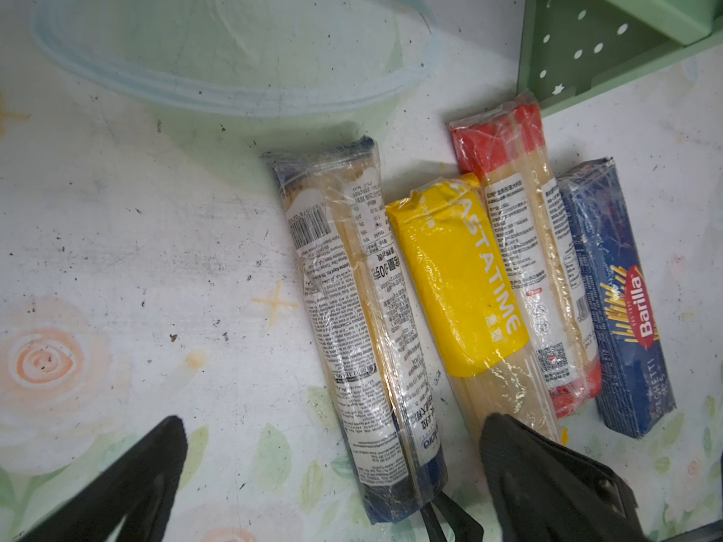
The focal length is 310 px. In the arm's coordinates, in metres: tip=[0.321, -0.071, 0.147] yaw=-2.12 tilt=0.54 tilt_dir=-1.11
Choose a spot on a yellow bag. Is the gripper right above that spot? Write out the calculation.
Yellow bag: pixel (453, 277)
Where the gripper would land: (275, 332)
Offset right in the image ≈ 0.135 m
Offset up in the image ≈ 0.037 m
Image right, in the arm's axes = (cos(yaw), sin(yaw)) = (cos(-2.12), sin(-2.12)) = (-0.522, -0.853)
Image up, in the arm's axes = (-sin(yaw), cos(yaw)) = (0.853, -0.522)
Move = offset right · image right + offset up · image up = 0.135 · (-0.522, -0.853) + 0.037 · (0.853, -0.522) = (-0.039, -0.134) m
New position = tip + move = (0.321, -0.071) + (-0.039, -0.134) = (0.282, -0.205) m
Length of the move = √((-0.039)² + (-0.134)²) = 0.140 m
Lined up (within 0.02 m)? 0.140 ≥ 0.02, so no
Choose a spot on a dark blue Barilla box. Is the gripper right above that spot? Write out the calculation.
Dark blue Barilla box: pixel (616, 301)
Where the gripper would land: (275, 332)
Offset right in the image ≈ 0.317 m
Offset up in the image ≈ 0.011 m
Image right, in the arm's axes = (cos(yaw), sin(yaw)) = (cos(-2.12), sin(-2.12)) = (-0.522, -0.853)
Image up, in the arm's axes = (-sin(yaw), cos(yaw)) = (0.853, -0.522)
Move = offset right · image right + offset up · image up = 0.317 · (-0.522, -0.853) + 0.011 · (0.853, -0.522) = (-0.156, -0.276) m
New position = tip + move = (0.321, -0.071) + (-0.156, -0.276) = (0.165, -0.347) m
Length of the move = √((-0.156)² + (-0.276)²) = 0.317 m
Lined up (within 0.02 m)? 0.317 ≥ 0.02, so no
